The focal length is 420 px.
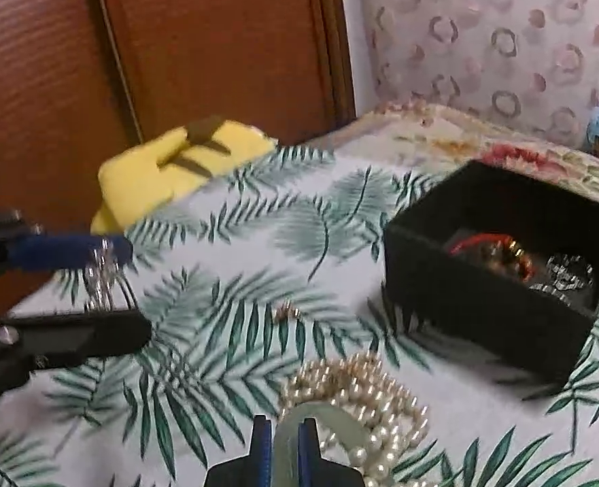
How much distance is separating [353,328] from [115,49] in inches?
33.62

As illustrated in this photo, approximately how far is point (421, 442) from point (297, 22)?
129.9 centimetres

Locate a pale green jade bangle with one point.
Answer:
[287,468]

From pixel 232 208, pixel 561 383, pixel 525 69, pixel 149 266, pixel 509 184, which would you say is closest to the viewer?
pixel 561 383

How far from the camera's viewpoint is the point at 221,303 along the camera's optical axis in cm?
29.3

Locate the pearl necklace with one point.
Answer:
(379, 413)

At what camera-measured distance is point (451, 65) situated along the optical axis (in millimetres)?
1955

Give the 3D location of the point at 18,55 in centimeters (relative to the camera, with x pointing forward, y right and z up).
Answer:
(66.0, -55.7, 42.3)

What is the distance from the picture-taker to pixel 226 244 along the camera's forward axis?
0.36 meters

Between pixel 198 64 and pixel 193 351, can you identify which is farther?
pixel 198 64

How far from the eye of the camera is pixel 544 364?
0.19 m

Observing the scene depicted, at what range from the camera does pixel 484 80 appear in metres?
1.87

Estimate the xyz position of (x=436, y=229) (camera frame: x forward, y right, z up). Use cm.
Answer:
(28.4, 9.5, 1.2)

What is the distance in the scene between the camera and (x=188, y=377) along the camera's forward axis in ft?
0.78

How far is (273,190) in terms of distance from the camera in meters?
0.43

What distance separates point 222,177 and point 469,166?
0.947ft

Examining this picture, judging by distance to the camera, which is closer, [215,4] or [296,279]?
[296,279]

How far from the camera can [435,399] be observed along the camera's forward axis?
0.20m

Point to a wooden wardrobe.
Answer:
(15, 5)

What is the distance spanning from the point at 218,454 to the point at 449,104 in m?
2.24

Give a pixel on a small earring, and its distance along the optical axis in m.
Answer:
(288,313), 0.272 m
